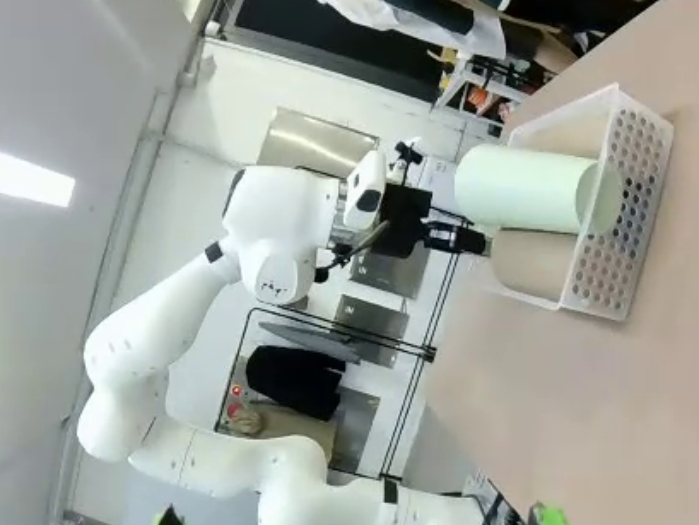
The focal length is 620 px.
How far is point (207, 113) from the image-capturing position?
14.166ft

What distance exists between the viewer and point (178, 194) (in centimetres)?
425.3

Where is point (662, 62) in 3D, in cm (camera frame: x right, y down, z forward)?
(32.2, -21.6, 56.9)

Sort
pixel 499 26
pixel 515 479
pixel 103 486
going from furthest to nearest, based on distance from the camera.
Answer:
pixel 103 486
pixel 499 26
pixel 515 479

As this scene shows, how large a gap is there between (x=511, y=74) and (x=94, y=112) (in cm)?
218.7

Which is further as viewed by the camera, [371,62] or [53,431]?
[371,62]

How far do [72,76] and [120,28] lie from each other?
49.9 cm

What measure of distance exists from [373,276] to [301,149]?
102.8cm

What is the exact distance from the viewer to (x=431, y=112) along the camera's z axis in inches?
174.46

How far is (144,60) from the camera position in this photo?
11.361 ft

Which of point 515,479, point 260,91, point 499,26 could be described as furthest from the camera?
point 260,91

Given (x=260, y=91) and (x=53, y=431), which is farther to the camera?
(x=260, y=91)

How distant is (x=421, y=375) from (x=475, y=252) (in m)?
3.652

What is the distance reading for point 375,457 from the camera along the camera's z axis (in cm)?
422.1

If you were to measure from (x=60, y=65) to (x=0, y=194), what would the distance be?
0.633 m

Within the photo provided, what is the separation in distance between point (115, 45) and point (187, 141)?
1.347m

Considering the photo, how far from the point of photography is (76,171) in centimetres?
302.9

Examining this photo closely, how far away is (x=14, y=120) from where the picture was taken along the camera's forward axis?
2266 millimetres

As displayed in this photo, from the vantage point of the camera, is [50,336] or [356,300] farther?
[356,300]

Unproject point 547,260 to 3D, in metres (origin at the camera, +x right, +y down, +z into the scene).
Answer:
(0.188, -0.004, 0.569)

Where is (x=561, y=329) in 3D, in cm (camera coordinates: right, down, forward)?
(23.2, 7.0, 64.9)

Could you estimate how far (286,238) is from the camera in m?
0.719

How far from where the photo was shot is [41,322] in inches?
120.04
